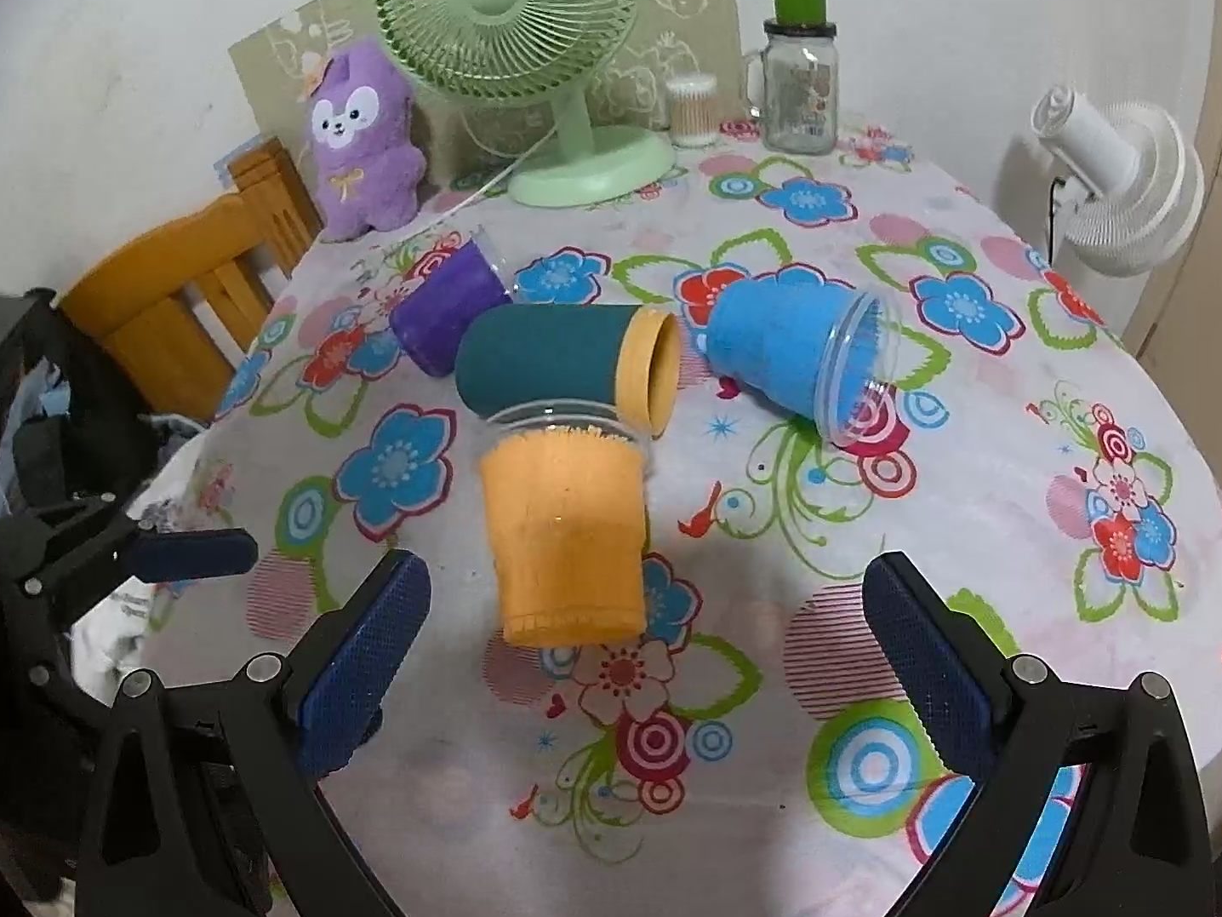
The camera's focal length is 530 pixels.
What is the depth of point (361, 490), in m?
0.270
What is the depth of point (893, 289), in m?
0.320
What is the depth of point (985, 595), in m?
0.182
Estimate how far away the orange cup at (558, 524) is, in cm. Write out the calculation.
Real span ≈ 5.9 cm
Endpoints: (487, 524), (645, 524)
Span in pixels = 645 - 487 = 158 px
Distance = focal length · real span / span in pixels = 530 · 5.9 / 158 = 19.8 cm
